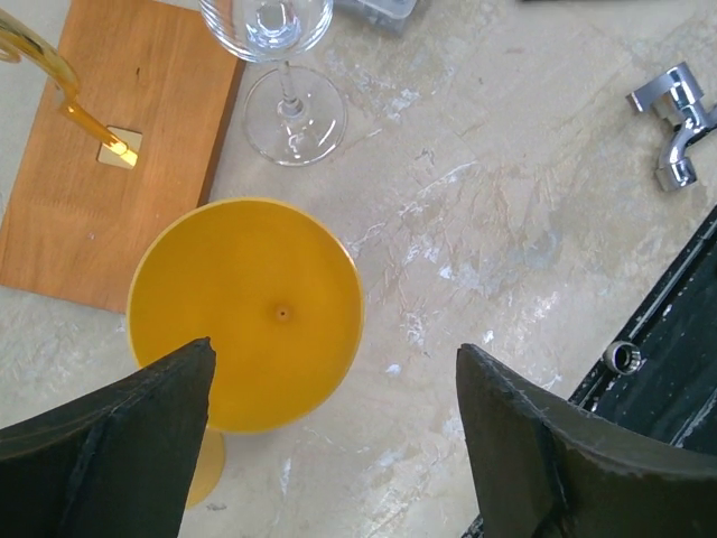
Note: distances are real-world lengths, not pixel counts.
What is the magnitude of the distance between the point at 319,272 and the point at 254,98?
199mm

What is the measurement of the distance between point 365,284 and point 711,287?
0.255 metres

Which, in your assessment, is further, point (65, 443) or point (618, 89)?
point (618, 89)

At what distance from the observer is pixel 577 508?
69 mm

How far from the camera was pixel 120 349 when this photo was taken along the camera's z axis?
32.7 cm

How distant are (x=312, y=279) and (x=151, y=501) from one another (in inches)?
4.89

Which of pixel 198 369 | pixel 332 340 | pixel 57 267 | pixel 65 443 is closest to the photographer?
pixel 65 443

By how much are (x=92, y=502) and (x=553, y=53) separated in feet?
1.297

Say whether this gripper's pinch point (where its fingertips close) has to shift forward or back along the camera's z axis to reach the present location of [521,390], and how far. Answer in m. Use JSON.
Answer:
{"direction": "back", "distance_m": 0.046}

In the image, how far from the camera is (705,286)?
349 millimetres

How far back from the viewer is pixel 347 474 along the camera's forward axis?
12.79 inches

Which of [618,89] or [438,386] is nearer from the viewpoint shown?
[438,386]

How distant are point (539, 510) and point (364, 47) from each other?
342mm

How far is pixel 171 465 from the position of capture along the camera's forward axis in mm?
114

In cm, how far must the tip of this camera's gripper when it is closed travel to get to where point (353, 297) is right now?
3.5

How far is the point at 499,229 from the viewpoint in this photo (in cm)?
34.6

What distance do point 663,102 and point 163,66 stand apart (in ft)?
1.165

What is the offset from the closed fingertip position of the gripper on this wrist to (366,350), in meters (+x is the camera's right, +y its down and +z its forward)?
(0.013, 0.031, 0.186)

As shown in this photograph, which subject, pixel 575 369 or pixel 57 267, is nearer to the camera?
pixel 57 267

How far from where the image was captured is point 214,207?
17.3 centimetres

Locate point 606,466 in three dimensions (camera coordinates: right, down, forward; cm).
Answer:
(3.2, 2.6, 6.1)

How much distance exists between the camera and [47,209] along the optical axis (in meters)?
0.314

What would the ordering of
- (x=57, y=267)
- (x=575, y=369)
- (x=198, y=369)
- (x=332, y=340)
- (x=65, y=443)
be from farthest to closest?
(x=575, y=369)
(x=57, y=267)
(x=332, y=340)
(x=198, y=369)
(x=65, y=443)

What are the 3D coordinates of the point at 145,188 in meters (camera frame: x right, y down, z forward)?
(-0.142, -0.053, 0.319)

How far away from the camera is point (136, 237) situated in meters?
0.316

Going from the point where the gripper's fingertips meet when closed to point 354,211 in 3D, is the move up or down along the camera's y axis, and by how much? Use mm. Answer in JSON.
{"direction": "up", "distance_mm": 66}

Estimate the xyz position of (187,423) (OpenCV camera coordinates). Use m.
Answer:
(-0.044, 0.040, 0.124)
